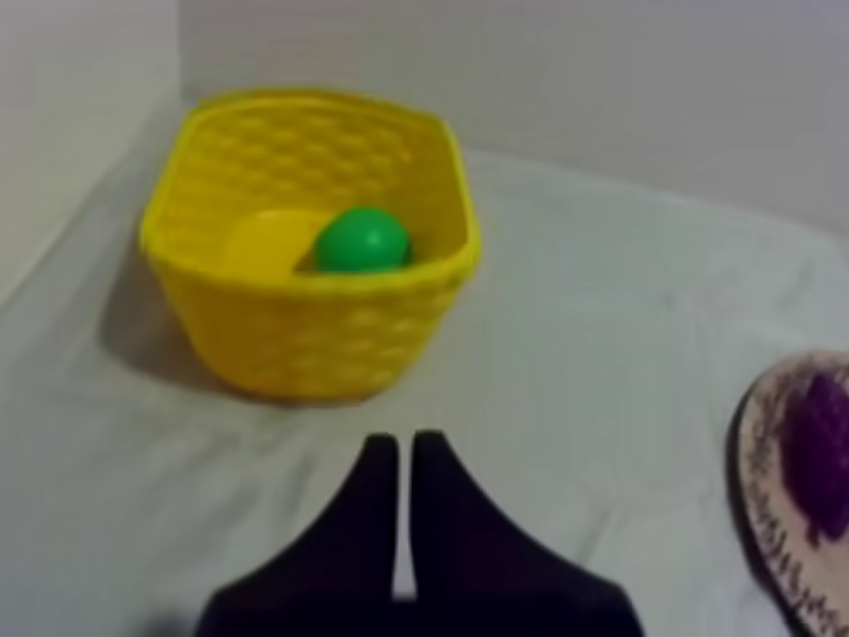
[request] The basket width?
A) 181 mm B) 92 mm
[reply] A)
[request] What distance is the pear from the camera at?
A) 443 mm B) 263 mm C) 748 mm D) 156 mm
[reply] A)
[request] Checking: how far is the basket from my camera right now?
A) 675 mm B) 1334 mm C) 341 mm D) 2638 mm
[reply] C)
